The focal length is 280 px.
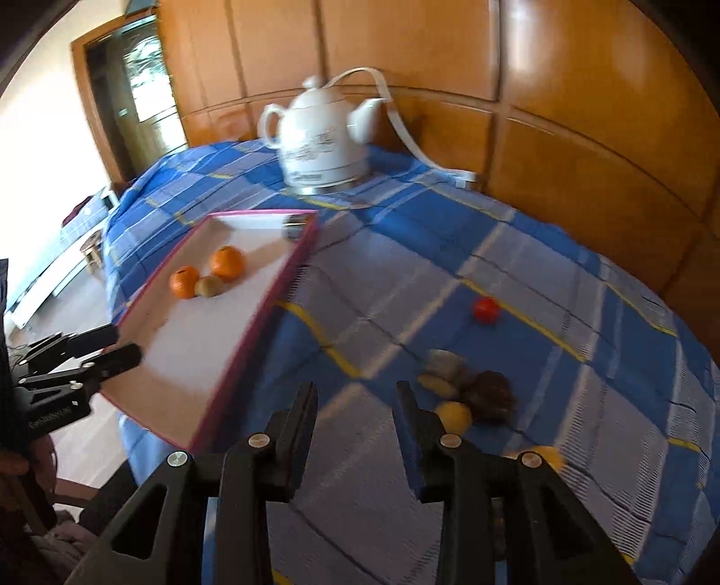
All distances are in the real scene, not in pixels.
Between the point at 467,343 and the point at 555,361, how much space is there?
0.314ft

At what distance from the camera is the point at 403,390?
0.108 meters

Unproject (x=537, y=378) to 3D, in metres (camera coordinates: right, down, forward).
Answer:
(0.165, 0.057, 0.204)

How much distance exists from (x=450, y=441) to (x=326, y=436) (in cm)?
13.3

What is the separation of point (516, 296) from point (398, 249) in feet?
0.474

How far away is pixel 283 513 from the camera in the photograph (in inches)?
5.99

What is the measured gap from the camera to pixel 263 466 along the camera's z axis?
0.217ft

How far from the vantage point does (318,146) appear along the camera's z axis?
0.350m

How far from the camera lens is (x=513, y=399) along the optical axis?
0.178 metres

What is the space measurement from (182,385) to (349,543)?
0.197 m

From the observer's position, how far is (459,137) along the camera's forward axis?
14.78 inches

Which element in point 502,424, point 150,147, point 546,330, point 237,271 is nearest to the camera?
point 502,424

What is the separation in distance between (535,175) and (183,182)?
2.688 ft

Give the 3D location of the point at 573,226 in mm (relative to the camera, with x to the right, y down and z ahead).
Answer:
(354, -143, 326)

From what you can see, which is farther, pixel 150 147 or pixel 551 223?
pixel 150 147

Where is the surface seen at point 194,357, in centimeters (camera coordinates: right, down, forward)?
(-15.6, 4.2, 23.6)

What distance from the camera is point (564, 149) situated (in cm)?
26.1

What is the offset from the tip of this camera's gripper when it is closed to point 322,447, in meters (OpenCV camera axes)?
(-0.024, 0.060, 0.056)

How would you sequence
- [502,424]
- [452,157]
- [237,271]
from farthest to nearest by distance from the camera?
[452,157], [237,271], [502,424]

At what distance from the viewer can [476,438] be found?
0.181 meters

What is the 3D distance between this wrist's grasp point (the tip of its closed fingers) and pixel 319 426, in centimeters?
8.5

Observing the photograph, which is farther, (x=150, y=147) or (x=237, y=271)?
(x=150, y=147)

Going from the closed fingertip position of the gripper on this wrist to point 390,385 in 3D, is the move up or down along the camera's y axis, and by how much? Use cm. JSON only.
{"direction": "down", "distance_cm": 2.0}

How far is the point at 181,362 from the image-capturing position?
23.3 cm

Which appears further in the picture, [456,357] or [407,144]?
[407,144]

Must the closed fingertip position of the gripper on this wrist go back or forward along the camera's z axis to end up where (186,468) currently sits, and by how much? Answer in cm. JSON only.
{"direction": "back", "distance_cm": 7.1}

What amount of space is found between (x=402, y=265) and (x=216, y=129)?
1101 millimetres
